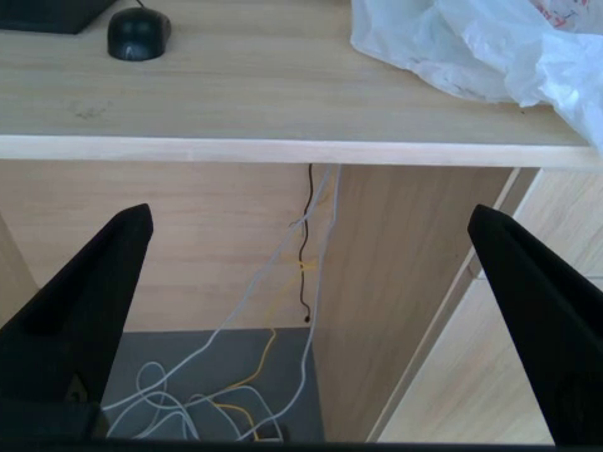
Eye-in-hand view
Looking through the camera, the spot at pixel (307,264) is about 1061 millimetres away.
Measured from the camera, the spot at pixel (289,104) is 326 millimetres away.
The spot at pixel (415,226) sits 541 millimetres from the camera.
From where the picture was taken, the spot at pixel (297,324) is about 1253 millimetres away.
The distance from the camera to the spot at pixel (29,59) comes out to 354 millimetres.
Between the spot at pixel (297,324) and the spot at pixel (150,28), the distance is 1008 millimetres.
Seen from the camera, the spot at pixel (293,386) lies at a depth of 1127 millimetres.
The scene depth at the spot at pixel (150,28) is 373 millimetres.
